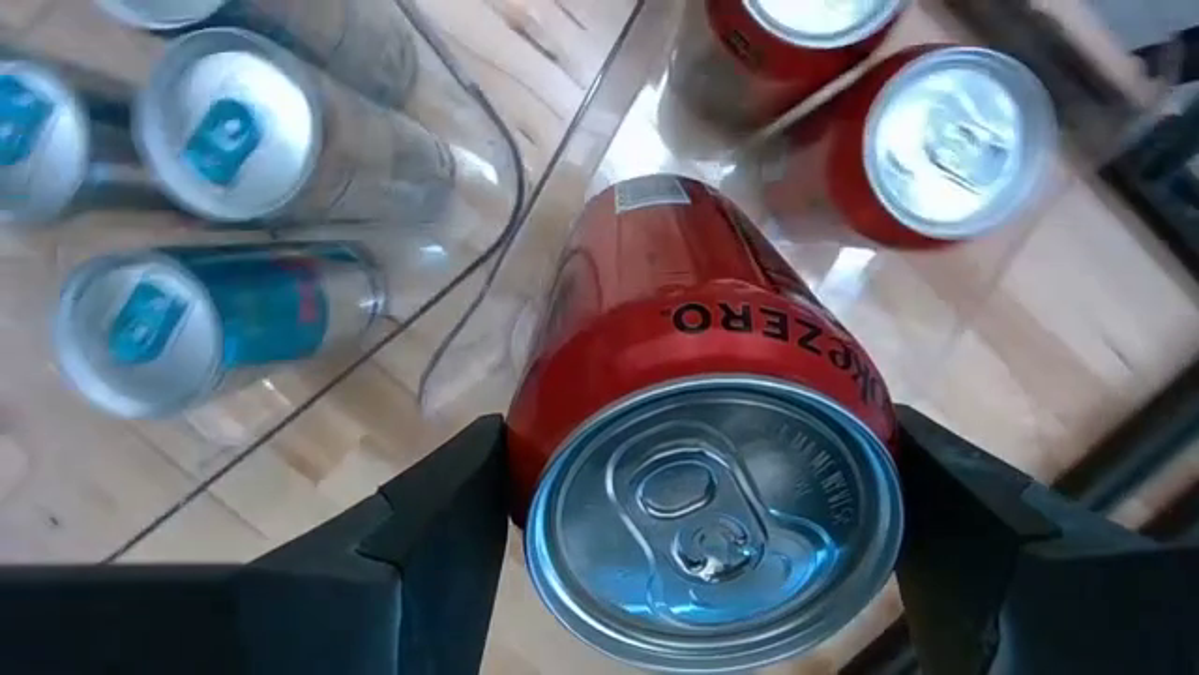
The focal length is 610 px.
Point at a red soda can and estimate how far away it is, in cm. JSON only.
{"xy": [918, 160], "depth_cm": 18.2}
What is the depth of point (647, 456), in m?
0.08
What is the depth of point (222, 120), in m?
0.17
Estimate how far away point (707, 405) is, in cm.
7.9
